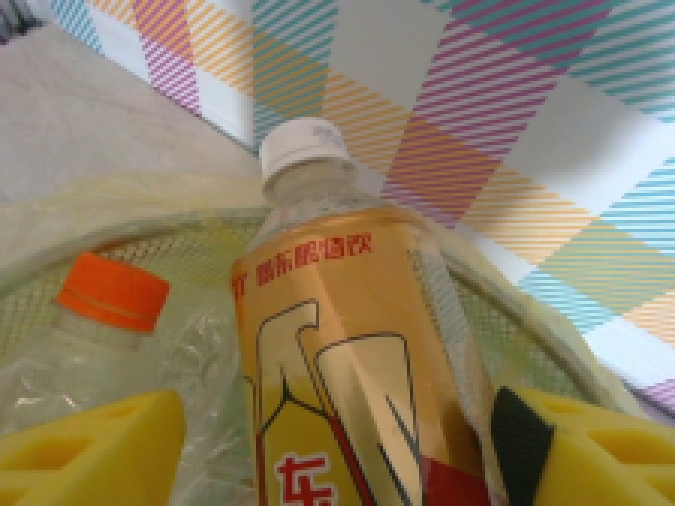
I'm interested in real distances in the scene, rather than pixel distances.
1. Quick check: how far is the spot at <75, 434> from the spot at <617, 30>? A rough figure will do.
315 mm.
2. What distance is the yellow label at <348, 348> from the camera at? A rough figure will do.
94 mm.
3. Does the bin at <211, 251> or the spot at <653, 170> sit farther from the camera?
The spot at <653, 170>.
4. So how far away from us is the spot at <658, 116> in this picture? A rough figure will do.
259 mm.
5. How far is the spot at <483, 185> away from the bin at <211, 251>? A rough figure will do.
289 mm.
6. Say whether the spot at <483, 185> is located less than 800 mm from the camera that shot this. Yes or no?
Yes.
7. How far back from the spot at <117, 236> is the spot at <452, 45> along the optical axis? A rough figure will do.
159 mm.
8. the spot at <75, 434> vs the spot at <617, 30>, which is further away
The spot at <617, 30>.
